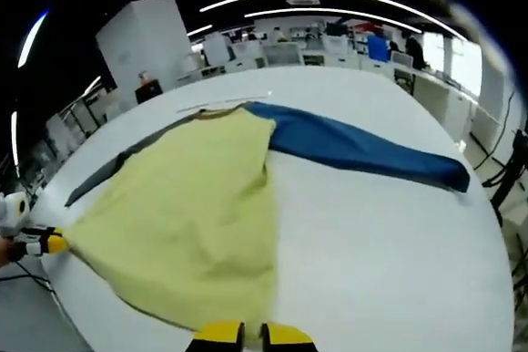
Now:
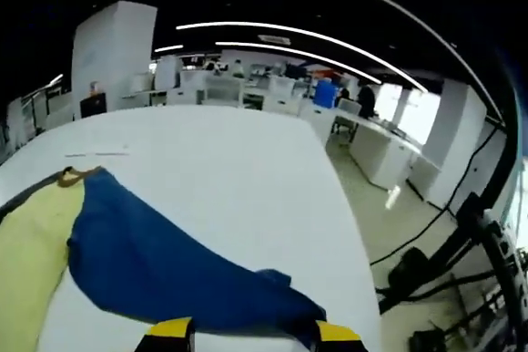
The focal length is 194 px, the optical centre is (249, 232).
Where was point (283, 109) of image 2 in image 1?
[346, 66]
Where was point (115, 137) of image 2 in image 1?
[226, 91]
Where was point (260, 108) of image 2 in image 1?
[322, 67]
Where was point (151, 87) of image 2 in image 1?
[205, 64]
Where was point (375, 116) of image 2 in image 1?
[427, 67]
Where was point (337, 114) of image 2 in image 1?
[394, 67]
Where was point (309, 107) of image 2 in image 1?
[367, 62]
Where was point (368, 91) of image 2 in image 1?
[413, 42]
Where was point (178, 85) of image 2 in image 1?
[234, 57]
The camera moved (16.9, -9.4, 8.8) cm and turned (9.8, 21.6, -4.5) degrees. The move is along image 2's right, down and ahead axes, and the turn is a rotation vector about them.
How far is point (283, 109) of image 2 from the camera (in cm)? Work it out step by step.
Match in image 1: (346, 66)
Lens distortion: too large to triangulate
Depth by eye ≈ 175.2 cm
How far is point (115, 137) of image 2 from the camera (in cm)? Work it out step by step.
Match in image 1: (226, 91)
Lens distortion: too large to triangulate
Depth by eye ≈ 42.6 cm
